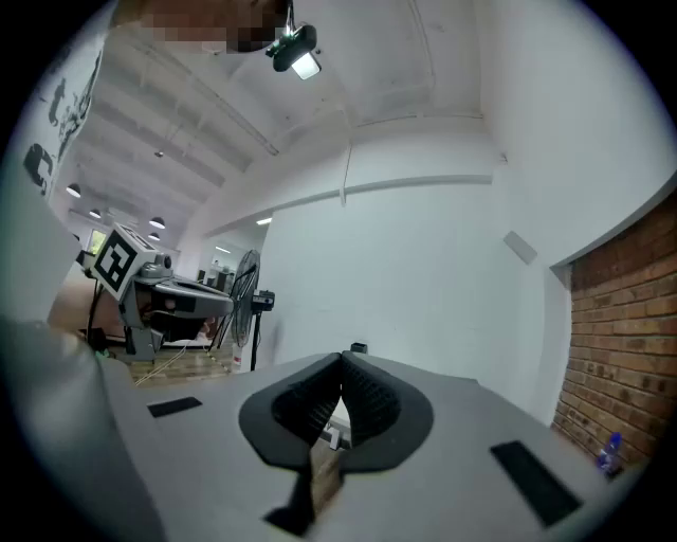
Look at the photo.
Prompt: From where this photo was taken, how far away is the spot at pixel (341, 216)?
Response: I'd say 1.49m.

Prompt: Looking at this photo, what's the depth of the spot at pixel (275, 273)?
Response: I'd estimate 1.70m.

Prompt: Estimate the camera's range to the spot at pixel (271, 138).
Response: 2.19m from the camera.

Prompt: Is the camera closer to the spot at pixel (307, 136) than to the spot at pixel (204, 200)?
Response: yes

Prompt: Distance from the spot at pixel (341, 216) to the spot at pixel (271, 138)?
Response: I'd say 2.23m.

